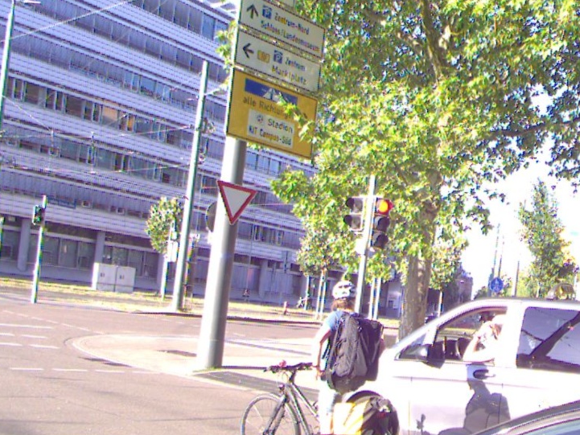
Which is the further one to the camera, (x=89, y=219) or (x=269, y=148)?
(x=89, y=219)

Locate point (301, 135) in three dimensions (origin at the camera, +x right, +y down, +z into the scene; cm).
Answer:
(31, -153, 1625)

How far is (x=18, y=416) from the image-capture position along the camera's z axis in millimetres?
8844

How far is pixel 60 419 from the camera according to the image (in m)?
8.89

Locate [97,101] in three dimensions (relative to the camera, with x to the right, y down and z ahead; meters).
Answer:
(-14.32, -8.42, 68.91)

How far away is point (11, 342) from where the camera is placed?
675 inches

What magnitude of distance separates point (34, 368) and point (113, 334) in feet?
29.0

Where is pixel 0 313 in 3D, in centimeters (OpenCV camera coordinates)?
(-779, 268, 2424)

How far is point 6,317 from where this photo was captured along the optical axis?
77.1ft

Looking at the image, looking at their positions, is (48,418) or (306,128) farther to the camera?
(306,128)

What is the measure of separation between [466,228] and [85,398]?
8.96 m

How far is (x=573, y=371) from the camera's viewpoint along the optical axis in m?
6.55

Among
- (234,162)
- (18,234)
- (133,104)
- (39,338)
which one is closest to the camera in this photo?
(39,338)

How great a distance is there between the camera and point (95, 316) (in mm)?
27679

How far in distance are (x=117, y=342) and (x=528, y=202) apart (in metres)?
23.4

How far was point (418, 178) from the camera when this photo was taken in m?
17.0

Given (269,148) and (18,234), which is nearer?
(269,148)

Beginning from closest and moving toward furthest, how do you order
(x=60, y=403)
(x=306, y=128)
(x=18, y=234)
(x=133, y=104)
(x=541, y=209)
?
(x=60, y=403)
(x=306, y=128)
(x=541, y=209)
(x=18, y=234)
(x=133, y=104)

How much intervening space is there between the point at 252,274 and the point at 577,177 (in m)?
65.5

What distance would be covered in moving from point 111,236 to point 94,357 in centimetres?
5632

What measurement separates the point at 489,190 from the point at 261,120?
4.58 m

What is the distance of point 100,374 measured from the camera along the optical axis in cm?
1341

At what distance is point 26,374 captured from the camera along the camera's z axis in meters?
12.3
